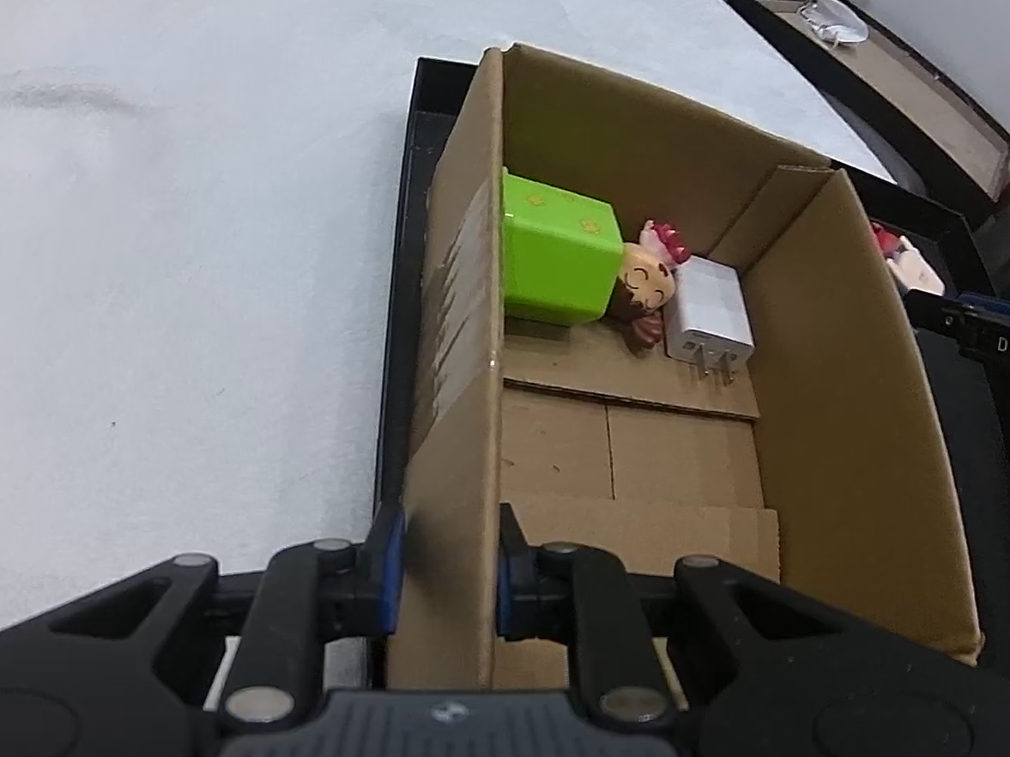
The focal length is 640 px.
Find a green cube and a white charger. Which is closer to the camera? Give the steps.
Green cube: pixel (558, 249), depth ≈ 22.1 cm
White charger: pixel (710, 313), depth ≈ 25.6 cm
Comparison: 22.1 < 25.6
Answer: green cube
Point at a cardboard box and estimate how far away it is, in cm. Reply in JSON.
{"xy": [459, 343], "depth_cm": 15.7}
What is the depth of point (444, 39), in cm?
38.2
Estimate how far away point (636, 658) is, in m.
0.067
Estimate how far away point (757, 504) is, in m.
0.242
